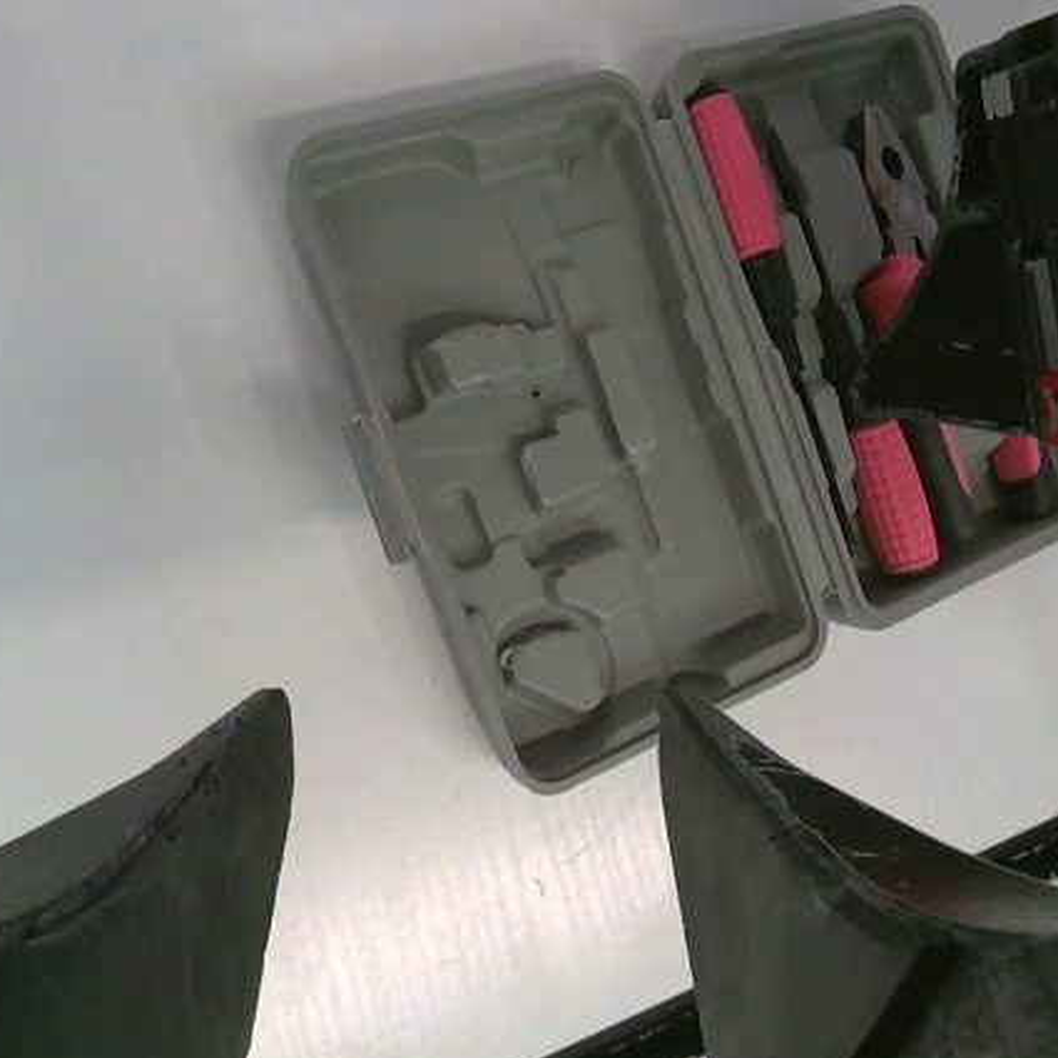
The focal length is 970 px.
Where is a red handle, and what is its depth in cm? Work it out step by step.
Location: (733, 160)
Edge pixels: (710, 95), (762, 251)
Size in the image = sqrt((762 - 710)^2 + (251 - 95)^2) = 164 px
Physical size: about 5.3 cm
Depth = focal length * physical size / size in the image = 970 * 5.3 / 164 = 31.3 cm
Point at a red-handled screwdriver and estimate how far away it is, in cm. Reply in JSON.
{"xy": [892, 504], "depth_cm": 33.3}
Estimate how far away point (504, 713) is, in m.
0.300
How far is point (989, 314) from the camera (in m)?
0.268
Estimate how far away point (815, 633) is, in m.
0.322
